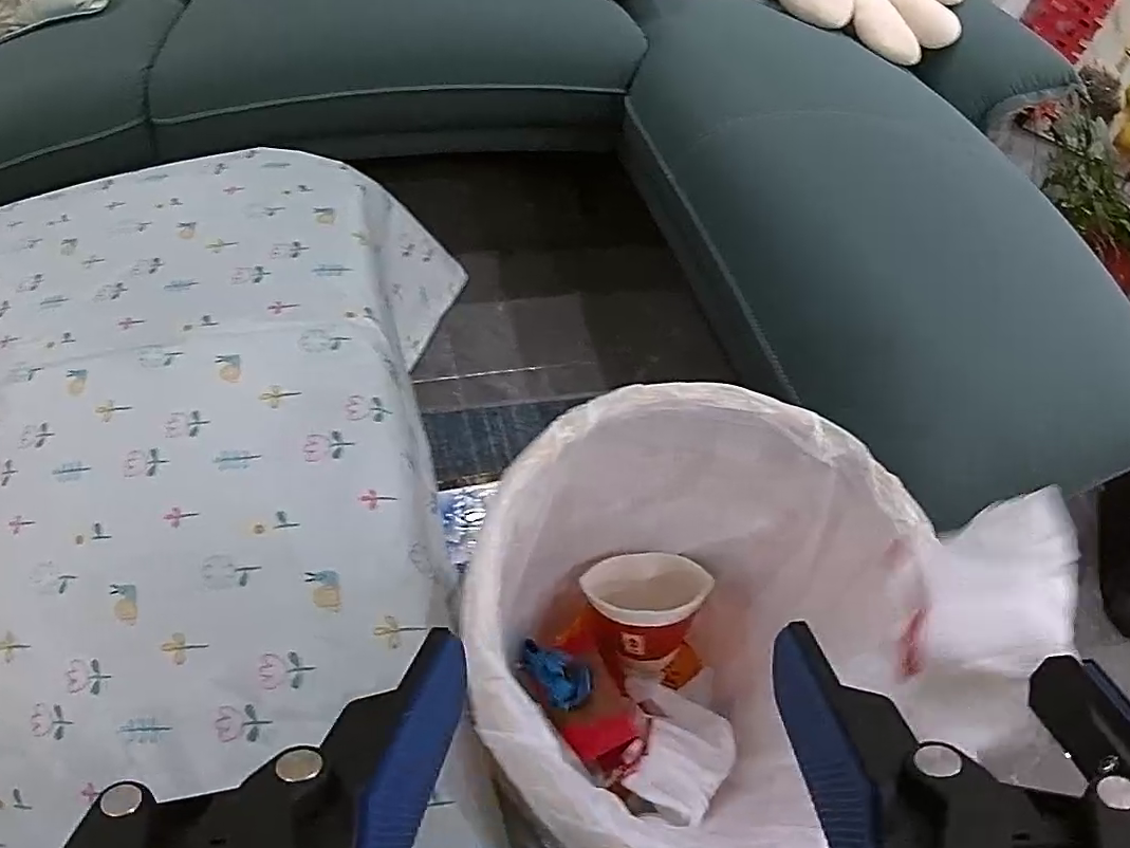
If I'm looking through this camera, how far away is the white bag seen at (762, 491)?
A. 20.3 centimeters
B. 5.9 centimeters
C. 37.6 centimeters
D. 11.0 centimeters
C
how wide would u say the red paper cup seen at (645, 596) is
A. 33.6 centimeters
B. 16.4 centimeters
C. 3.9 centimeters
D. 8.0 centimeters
D
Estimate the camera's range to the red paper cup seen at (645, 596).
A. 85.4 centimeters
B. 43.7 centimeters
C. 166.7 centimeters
B
